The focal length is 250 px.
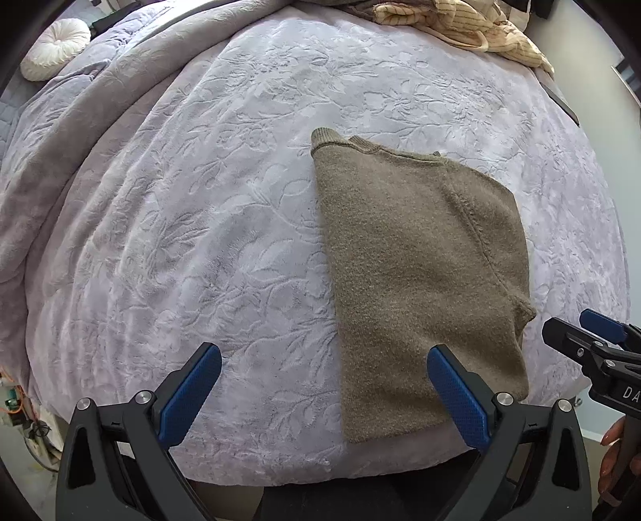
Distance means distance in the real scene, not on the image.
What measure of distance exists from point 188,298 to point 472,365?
0.27 metres

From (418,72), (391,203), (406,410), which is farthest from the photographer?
(418,72)

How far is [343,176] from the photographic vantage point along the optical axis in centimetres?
22.3

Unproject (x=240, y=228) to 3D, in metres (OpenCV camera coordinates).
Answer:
(-0.082, -0.045, 0.235)

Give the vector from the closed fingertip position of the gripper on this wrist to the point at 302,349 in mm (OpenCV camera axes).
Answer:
(-18, 34, 84)

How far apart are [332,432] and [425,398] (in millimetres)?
90

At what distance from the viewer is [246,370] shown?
0.21 metres

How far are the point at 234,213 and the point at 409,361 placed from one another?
213 mm

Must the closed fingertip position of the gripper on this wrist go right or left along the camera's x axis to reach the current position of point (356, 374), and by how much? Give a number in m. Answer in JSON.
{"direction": "right", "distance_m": 0.027}

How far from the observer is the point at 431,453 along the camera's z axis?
0.631 feet

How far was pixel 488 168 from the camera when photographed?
10.03 inches

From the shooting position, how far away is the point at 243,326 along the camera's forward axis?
218mm

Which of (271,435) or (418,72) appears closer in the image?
(271,435)

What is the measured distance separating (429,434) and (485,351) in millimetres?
100

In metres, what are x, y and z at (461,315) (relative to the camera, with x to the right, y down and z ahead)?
(0.117, 0.036, 0.182)

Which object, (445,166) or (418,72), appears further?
(418,72)

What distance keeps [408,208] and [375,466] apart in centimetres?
26.5

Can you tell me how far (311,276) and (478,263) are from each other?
0.16 m

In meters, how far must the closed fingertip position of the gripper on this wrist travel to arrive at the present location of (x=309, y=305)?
0.09

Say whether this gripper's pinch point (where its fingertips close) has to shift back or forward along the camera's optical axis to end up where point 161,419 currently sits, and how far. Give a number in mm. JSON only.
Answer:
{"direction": "back", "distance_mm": 74}

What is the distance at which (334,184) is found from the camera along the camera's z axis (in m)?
0.22

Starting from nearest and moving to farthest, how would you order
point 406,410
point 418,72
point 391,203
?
point 406,410 → point 391,203 → point 418,72

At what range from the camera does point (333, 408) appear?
0.20 m

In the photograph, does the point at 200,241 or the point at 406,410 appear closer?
the point at 406,410

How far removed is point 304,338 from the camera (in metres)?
0.22

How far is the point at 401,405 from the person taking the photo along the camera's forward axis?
0.578ft

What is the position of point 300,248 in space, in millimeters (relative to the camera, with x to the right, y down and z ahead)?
(-21, -23, 230)
